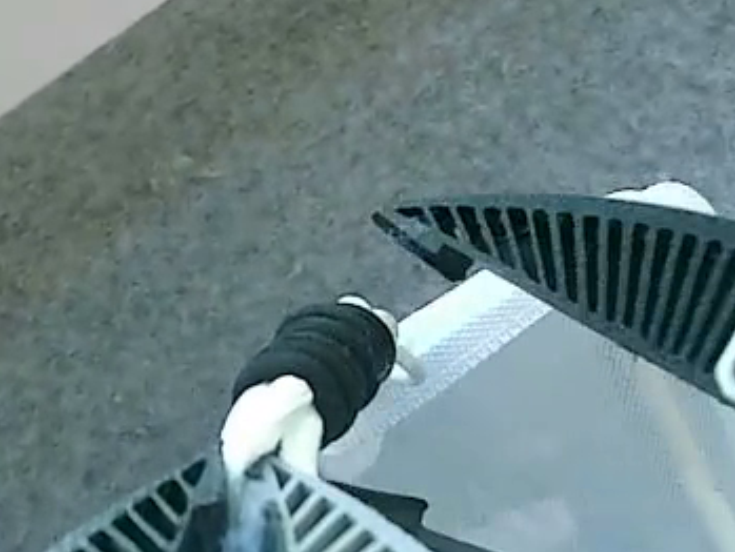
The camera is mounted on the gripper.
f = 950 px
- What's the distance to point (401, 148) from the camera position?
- 416 mm
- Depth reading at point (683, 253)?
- 156 mm
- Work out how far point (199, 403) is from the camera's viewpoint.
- 365 mm
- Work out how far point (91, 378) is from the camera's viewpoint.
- 376 mm
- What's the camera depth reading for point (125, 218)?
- 415 mm
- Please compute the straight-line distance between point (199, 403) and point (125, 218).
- 100 mm
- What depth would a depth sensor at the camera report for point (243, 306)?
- 385 mm
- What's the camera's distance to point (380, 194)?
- 405 mm
